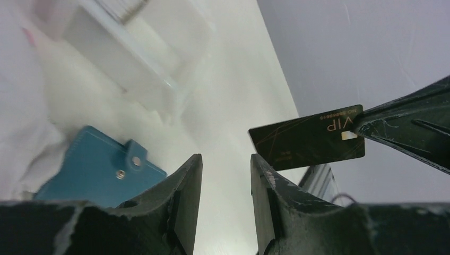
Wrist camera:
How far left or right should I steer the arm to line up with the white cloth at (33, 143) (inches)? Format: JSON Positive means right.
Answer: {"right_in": -6}
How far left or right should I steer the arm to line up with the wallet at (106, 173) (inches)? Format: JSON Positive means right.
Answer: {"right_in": -5}
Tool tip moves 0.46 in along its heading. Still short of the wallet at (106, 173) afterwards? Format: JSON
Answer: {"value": true}
